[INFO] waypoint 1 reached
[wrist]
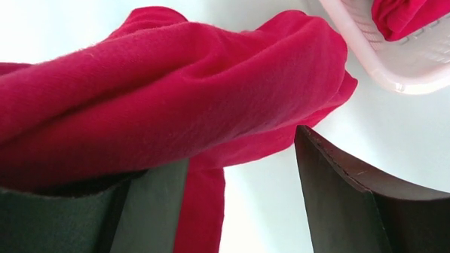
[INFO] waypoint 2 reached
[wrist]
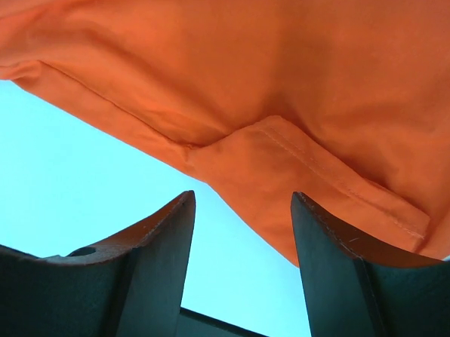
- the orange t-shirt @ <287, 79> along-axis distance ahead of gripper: 101 mm.
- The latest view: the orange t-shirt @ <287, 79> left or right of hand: Right.
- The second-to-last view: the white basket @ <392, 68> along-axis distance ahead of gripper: 85 mm.
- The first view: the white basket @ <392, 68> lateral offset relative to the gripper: Right by 120 mm.
